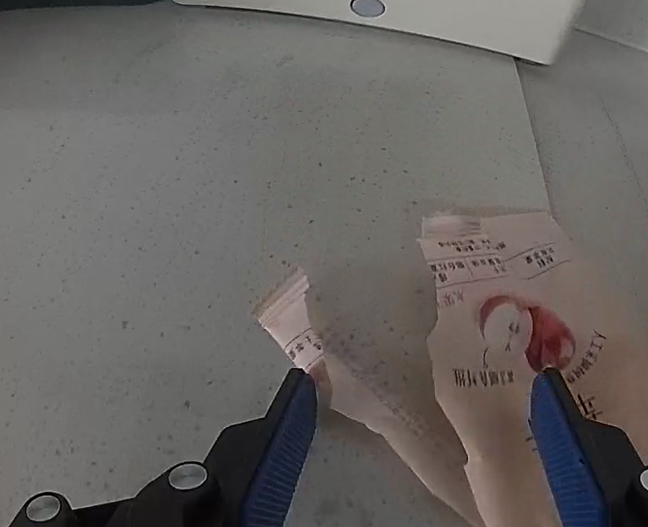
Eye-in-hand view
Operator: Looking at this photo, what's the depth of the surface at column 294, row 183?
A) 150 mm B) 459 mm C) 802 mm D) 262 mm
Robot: A
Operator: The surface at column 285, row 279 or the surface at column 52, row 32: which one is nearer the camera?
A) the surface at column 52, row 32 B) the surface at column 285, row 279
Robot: B
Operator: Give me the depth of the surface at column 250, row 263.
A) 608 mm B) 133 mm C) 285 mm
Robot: B
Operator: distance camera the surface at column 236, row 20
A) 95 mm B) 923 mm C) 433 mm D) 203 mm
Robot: D
